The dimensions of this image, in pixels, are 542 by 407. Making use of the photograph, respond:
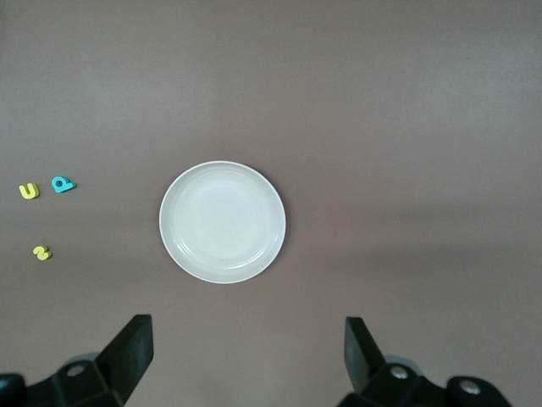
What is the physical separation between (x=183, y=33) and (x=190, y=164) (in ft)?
0.639

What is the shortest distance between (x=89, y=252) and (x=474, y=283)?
0.657 metres

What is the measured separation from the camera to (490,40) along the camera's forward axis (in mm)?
476

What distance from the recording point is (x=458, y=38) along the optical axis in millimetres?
477

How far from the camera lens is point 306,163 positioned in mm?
517

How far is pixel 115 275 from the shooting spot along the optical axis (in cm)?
56.3

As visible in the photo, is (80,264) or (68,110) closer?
(68,110)

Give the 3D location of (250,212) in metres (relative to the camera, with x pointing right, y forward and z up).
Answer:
(-0.037, 0.528, -0.012)

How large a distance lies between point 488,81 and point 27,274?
81.5 cm

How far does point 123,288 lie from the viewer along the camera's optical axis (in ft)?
1.862

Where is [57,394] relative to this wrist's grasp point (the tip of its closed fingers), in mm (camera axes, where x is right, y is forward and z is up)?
(-53, -68, 4)

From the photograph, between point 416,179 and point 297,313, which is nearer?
point 416,179

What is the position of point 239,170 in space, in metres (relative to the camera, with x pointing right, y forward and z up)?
(-0.052, 0.504, 0.053)

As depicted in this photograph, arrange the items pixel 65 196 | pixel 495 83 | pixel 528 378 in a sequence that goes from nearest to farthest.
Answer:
pixel 495 83 < pixel 65 196 < pixel 528 378

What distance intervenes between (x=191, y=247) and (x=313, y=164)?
24.0 cm

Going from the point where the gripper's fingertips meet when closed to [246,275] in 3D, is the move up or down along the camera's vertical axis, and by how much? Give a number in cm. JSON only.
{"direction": "down", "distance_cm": 5.6}

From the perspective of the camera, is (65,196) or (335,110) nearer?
(335,110)

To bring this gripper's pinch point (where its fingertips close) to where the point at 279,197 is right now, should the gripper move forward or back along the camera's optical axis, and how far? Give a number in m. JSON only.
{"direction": "forward", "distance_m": 0.341}

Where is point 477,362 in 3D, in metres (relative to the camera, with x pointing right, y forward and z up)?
(0.362, 0.576, -0.280)

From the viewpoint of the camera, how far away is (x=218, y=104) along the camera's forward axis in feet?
1.650

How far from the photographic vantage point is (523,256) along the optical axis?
53.8 centimetres

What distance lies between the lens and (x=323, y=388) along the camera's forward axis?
596mm

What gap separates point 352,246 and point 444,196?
16.6 centimetres

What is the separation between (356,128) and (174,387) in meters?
0.562

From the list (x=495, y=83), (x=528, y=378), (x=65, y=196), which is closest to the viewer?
(x=495, y=83)

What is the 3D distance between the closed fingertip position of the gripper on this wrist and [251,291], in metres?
0.408

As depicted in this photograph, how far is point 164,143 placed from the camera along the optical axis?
51.6cm
